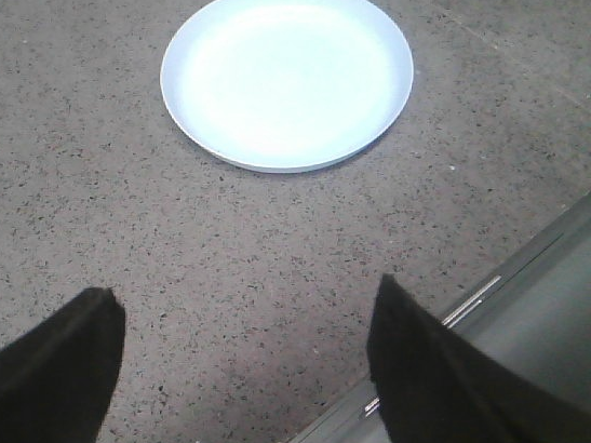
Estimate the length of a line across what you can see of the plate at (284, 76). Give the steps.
Actual size ~ 18.1 cm
Edge pixels: (161, 77), (412, 77)
Size in pixels = 412 - 161 = 251 px
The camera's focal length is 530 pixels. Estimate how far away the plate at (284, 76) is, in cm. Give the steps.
Depth = focal length * actual size / size in pixels = 530 * 18.1 / 251 = 38.2 cm
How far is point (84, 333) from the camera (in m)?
0.097
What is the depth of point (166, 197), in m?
0.361
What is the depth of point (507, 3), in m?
0.431
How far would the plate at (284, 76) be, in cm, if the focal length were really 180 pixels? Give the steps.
Depth = focal length * actual size / size in pixels = 180 * 18.1 / 251 = 13.0 cm
